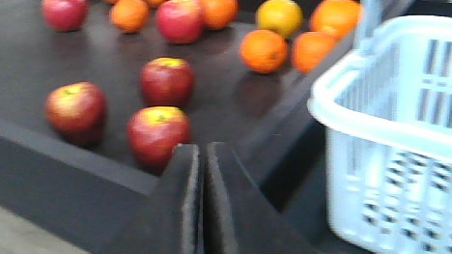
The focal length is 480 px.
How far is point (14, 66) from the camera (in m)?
0.91
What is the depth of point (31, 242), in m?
0.56
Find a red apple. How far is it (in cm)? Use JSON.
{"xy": [180, 22], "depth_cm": 92.3}
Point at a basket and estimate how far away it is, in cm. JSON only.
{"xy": [411, 106], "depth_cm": 60.5}
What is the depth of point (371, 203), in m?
0.41
